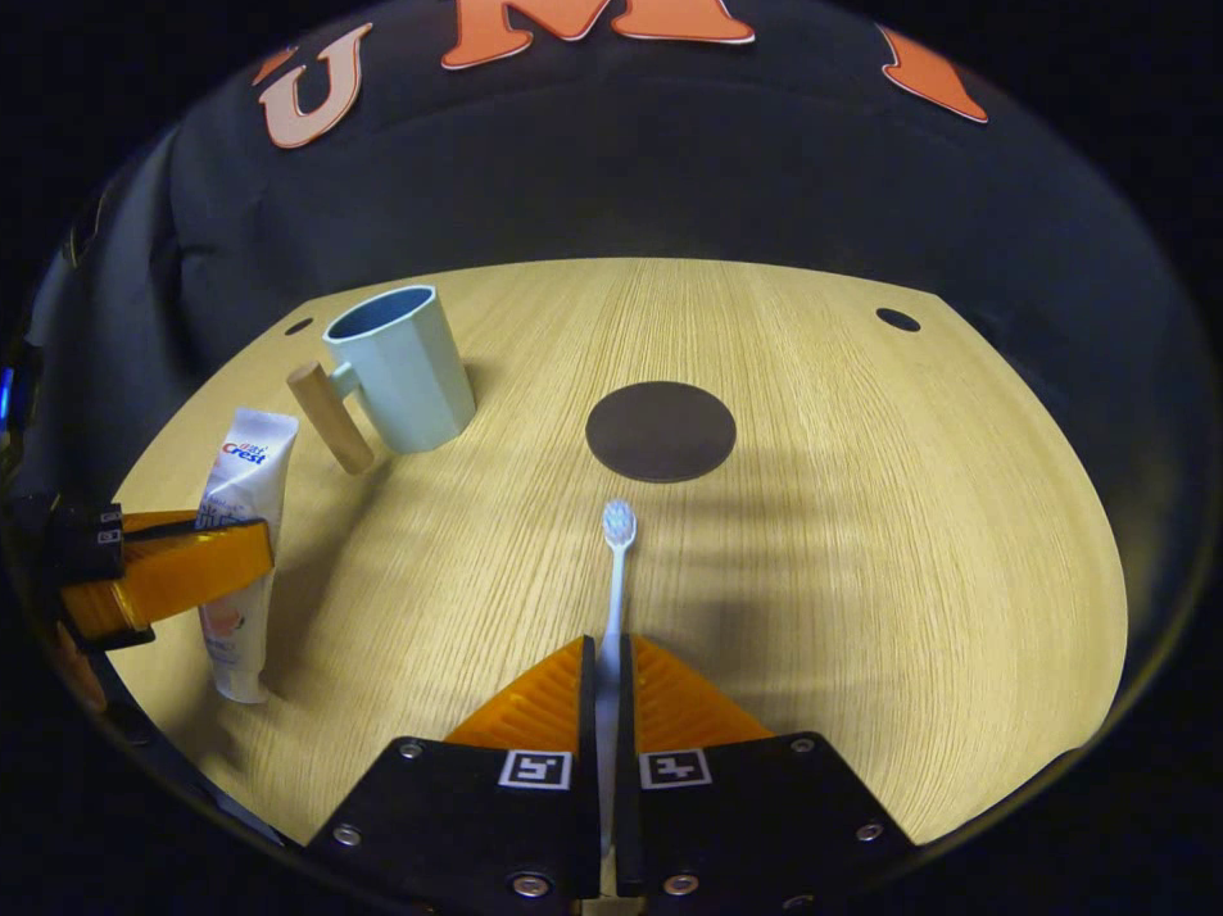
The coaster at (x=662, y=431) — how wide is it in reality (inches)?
3.7 in
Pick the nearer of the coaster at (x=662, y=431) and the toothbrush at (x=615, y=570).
the toothbrush
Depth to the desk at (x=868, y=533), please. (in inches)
7.1 in
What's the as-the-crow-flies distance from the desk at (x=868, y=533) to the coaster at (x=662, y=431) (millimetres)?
138 mm
